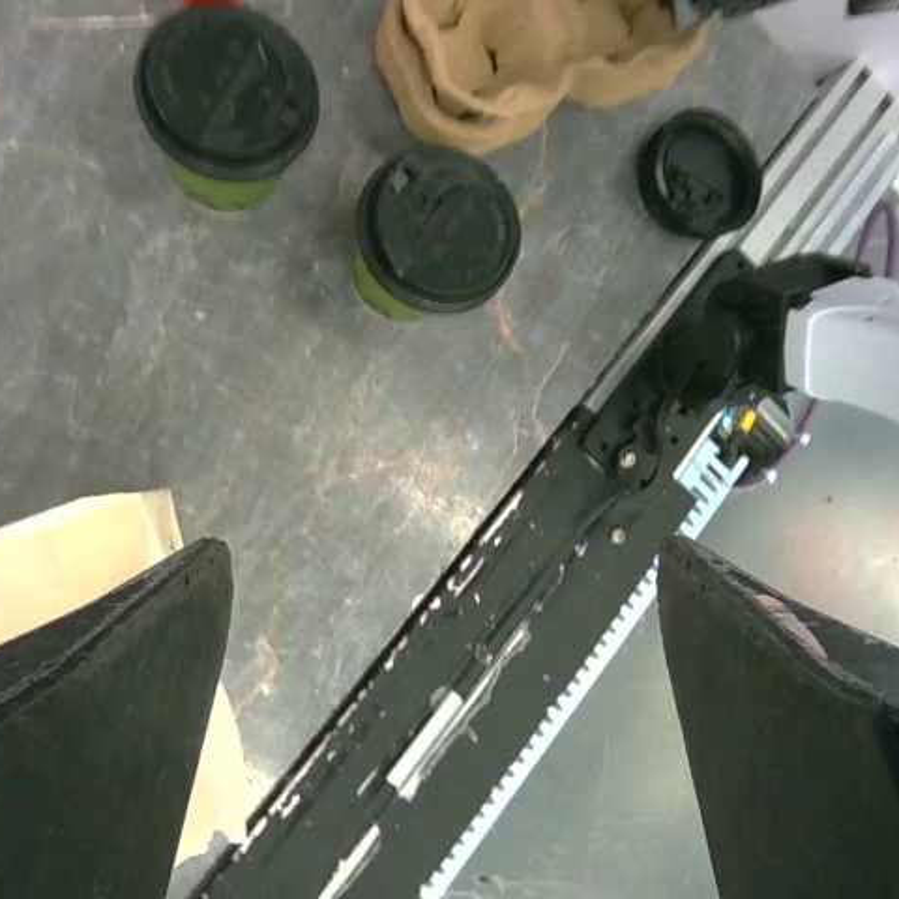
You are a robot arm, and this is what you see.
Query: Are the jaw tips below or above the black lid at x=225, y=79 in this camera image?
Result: Below.
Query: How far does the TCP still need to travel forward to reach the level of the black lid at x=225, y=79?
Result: 12.4 in.
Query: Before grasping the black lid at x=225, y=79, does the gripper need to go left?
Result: Yep.
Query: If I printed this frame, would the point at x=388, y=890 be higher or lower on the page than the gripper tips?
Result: Lower.
